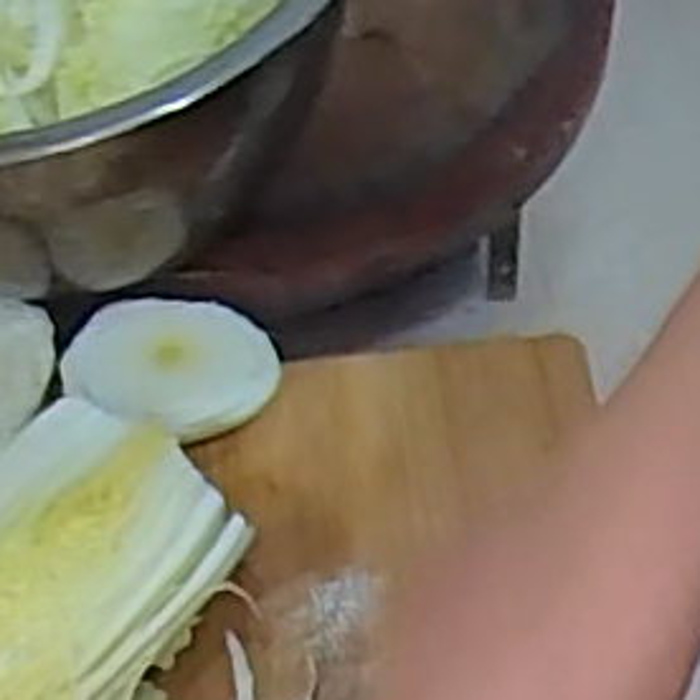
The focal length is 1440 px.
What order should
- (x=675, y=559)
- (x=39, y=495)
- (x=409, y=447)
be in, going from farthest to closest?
1. (x=409, y=447)
2. (x=39, y=495)
3. (x=675, y=559)

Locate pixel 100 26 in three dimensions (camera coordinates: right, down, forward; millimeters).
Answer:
(-94, -122, 537)

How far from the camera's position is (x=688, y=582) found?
0.35 metres

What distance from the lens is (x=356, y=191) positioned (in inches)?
24.73

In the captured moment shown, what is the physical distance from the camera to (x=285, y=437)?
1.876 ft

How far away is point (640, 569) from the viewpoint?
0.35 meters

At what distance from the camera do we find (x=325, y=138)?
629mm

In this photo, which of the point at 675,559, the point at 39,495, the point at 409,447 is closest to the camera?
the point at 675,559

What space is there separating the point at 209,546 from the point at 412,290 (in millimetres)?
186

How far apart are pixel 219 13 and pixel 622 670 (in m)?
0.30

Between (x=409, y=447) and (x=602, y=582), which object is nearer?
(x=602, y=582)

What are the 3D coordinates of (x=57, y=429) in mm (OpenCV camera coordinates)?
(-107, 29, 522)

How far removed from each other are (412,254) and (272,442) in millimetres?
115

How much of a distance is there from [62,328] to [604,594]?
29.8 cm

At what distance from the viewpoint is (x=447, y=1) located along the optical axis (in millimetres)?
695

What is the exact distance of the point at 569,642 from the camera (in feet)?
1.17

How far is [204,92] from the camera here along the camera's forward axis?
1.479 feet

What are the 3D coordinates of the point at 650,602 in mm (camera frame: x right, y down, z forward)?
(73, 61, 353)

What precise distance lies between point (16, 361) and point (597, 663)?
0.972 ft

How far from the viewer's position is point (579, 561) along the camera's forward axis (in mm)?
355

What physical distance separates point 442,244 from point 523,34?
0.12 m

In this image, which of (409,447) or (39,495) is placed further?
(409,447)
